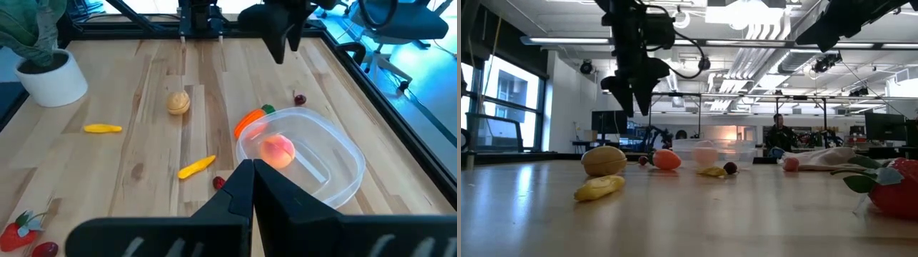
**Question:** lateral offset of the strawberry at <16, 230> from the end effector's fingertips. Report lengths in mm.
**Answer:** Left: 271 mm.

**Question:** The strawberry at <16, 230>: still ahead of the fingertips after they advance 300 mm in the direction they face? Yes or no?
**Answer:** No.

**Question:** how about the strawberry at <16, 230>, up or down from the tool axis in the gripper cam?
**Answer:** Down.

